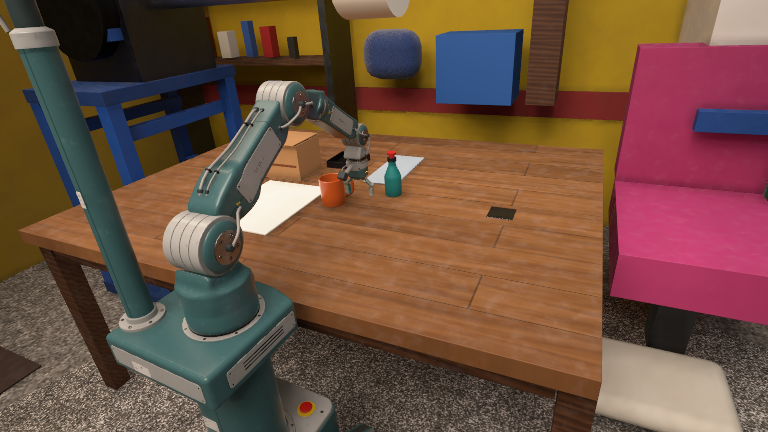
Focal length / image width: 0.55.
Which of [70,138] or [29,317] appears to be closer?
[70,138]

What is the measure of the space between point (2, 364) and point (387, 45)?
100.44 inches

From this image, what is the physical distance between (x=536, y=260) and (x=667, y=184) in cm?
113.9

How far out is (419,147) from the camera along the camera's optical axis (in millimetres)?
2021

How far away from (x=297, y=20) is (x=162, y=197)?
6.523ft

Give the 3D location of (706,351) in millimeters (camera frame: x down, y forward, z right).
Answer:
(573, 1816, 1363)

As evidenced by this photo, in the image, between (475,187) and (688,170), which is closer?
(475,187)

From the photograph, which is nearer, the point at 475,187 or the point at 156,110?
the point at 475,187

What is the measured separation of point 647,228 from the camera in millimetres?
1539

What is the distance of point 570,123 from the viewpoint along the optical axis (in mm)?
2644

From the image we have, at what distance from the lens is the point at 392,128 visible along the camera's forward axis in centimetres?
316.1

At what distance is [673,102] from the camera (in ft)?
5.635

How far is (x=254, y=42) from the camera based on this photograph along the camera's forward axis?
311.1 cm

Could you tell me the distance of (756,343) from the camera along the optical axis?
6.034 feet

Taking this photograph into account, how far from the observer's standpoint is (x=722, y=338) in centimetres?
187.6

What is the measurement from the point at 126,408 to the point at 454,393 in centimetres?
131.9

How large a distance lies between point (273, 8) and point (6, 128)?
1.849 meters

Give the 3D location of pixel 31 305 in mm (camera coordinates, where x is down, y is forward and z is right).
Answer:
(502, 2408, -1976)

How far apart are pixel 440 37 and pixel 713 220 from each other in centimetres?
155.3

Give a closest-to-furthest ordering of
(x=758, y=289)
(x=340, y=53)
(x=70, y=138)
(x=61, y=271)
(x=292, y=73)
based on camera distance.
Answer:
1. (x=70, y=138)
2. (x=758, y=289)
3. (x=61, y=271)
4. (x=340, y=53)
5. (x=292, y=73)

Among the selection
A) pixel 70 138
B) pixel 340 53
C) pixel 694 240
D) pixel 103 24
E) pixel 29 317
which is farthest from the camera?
pixel 340 53

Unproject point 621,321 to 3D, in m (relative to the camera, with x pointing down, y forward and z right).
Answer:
(0.493, 2.009, 1.111)

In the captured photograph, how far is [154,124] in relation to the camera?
204.6 centimetres
